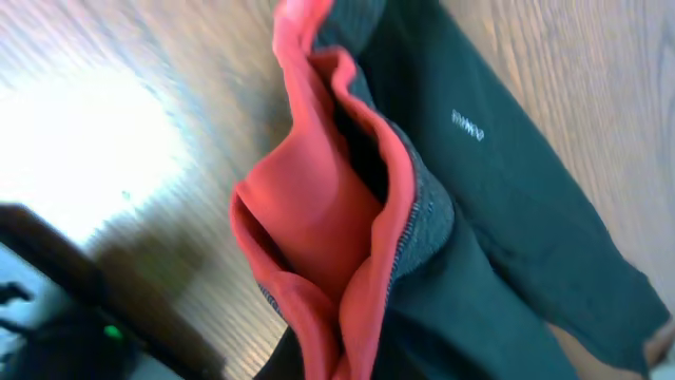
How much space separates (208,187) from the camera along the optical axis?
251mm

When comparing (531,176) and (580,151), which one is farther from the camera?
(580,151)

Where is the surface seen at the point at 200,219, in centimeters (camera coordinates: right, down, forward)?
(-10.3, 2.1, 25.3)

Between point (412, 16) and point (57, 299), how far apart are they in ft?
1.062

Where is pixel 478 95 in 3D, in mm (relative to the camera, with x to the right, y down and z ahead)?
(130, -90, 321)

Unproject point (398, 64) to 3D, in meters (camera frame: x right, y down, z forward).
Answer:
(0.049, -0.107, 0.290)

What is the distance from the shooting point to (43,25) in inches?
7.77

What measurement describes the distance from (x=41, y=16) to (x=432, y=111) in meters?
0.278

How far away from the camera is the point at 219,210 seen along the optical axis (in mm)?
258

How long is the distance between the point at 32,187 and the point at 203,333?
0.507 feet

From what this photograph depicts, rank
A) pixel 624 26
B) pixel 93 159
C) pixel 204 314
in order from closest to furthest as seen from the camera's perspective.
1. pixel 93 159
2. pixel 204 314
3. pixel 624 26

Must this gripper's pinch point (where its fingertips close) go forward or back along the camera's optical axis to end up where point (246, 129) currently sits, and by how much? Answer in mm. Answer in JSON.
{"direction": "forward", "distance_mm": 158}

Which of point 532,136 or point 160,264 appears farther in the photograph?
point 532,136

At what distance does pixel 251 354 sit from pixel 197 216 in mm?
131

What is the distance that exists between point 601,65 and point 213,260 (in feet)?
1.501

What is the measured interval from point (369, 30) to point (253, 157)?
138 mm

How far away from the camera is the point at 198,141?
242 millimetres

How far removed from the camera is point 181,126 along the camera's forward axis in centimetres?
23.6

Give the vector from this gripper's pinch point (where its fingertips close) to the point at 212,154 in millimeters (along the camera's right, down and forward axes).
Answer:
(-91, -60, 152)

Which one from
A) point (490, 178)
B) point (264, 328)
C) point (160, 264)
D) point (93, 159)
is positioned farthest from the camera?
point (490, 178)

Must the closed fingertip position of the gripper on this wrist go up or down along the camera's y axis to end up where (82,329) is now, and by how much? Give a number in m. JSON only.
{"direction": "down", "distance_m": 0.053}

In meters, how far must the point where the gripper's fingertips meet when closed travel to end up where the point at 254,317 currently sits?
0.216

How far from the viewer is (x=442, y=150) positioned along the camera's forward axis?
31.6cm

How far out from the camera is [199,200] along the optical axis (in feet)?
0.822

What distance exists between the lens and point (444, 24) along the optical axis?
294 millimetres

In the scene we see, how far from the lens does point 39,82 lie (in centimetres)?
20.2

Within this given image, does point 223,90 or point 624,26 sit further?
point 624,26
